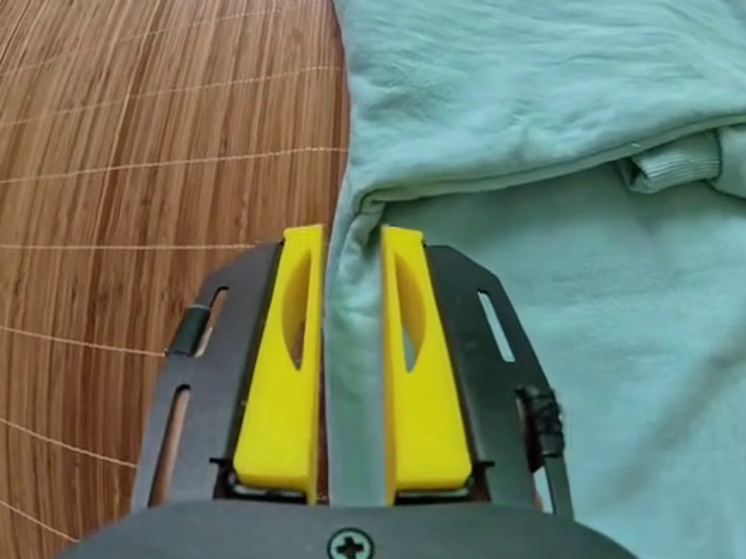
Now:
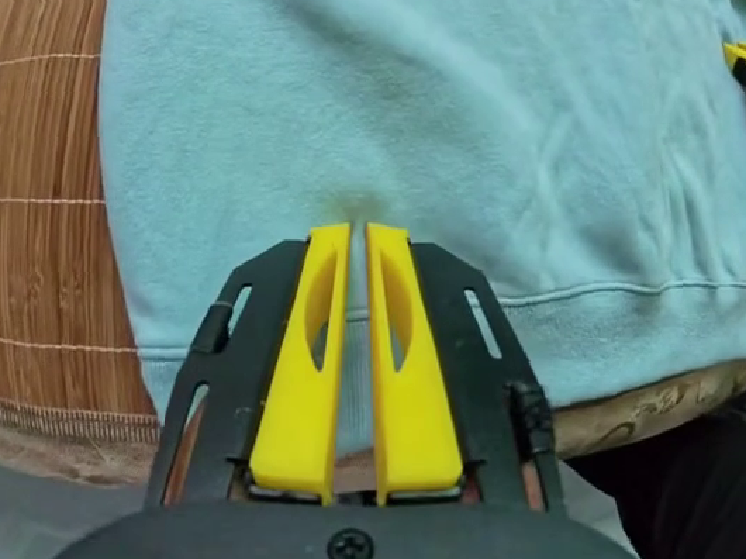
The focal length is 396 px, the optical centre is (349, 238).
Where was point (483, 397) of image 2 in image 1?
on the gripper
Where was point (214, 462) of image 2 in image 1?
on the gripper
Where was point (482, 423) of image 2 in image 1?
on the gripper
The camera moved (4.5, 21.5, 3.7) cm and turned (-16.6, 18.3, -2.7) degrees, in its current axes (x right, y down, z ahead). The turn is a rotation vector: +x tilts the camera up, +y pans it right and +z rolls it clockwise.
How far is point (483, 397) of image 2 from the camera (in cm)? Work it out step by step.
In image 1: it moves with the camera, so can't triangulate
Depth: about 7.3 cm
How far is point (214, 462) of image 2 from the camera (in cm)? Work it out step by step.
In image 1: it moves with the camera, so can't triangulate
Depth: about 6.1 cm
